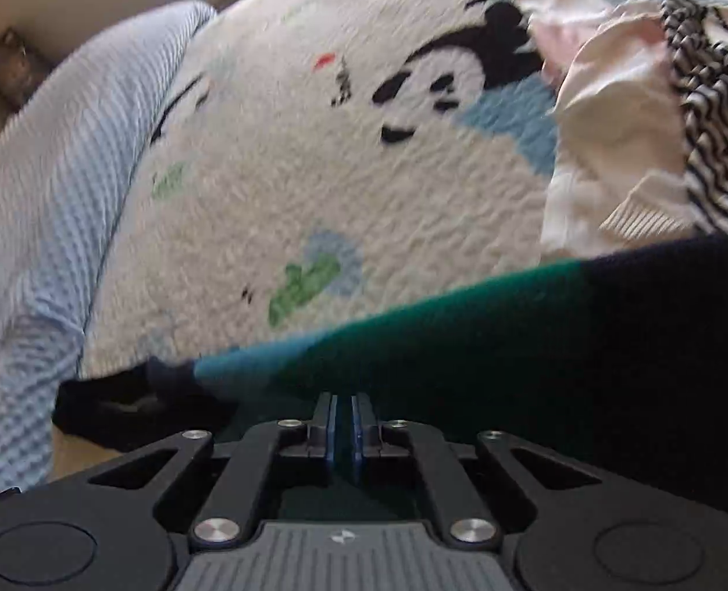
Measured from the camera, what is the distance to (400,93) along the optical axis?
381 mm

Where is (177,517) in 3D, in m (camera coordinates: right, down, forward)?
(-0.033, 0.040, 0.066)

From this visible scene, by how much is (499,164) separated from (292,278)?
0.180 m

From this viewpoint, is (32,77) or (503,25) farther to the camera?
(32,77)

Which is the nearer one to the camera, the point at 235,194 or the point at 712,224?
the point at 712,224

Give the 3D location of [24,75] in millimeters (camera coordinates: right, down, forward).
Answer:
(-1362, -913, 1194)

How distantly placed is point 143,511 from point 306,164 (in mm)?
376

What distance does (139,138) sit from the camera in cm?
63.1

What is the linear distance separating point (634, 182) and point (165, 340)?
40.6 centimetres

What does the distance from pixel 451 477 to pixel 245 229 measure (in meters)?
0.365

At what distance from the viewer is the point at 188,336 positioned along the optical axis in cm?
37.3

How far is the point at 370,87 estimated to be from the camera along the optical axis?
0.409 metres

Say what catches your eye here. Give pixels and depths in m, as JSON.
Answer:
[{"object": "white garment", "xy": [617, 138], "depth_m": 0.228}]

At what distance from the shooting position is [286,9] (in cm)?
65.6

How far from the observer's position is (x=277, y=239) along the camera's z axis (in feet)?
1.216

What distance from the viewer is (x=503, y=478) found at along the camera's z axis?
7.3 cm

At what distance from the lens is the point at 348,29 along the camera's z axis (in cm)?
49.8

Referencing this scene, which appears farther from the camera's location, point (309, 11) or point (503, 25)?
point (309, 11)
